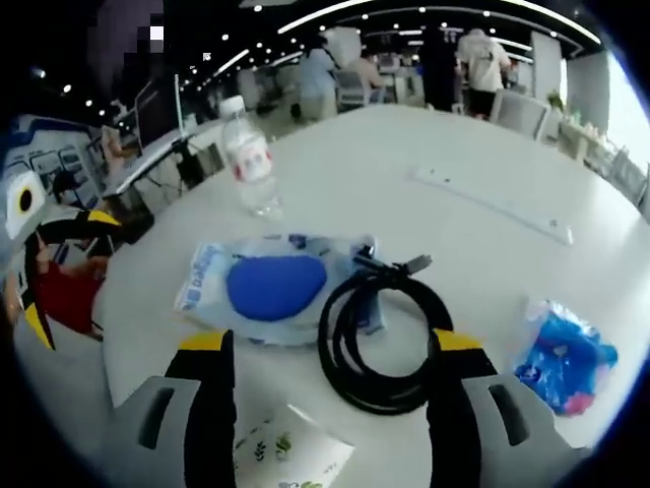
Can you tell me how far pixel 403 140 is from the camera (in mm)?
442

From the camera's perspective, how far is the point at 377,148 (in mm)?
420

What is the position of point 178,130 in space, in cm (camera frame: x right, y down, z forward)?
(-39.7, -28.9, 41.1)

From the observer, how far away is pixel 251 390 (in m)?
0.134

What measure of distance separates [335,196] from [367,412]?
0.267 m

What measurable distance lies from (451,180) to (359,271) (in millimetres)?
244

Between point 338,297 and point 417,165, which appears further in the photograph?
point 417,165

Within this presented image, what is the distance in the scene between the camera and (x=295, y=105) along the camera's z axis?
4090 mm

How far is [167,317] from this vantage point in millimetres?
195

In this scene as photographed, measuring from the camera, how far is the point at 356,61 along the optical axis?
2.006 m

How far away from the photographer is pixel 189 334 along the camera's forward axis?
0.177 meters

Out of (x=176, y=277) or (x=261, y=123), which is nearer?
(x=176, y=277)

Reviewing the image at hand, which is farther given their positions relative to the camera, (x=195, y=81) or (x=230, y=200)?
(x=195, y=81)

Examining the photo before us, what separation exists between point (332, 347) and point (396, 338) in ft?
0.170

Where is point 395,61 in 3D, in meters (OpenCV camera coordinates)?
(0.964, -2.595, 2.224)

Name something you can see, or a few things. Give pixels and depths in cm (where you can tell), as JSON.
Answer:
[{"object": "round white table", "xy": [489, 132], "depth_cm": 46.7}, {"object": "long white strip", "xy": [494, 202], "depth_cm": 24.2}, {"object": "upright clear water bottle", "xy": [249, 156]}, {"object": "crumpled blue packet", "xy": [564, 356]}, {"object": "coiled black cable", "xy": [381, 337]}, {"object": "flat clear pouch", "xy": [266, 288]}]

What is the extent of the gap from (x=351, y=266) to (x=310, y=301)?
0.161ft

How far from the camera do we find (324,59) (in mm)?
1924
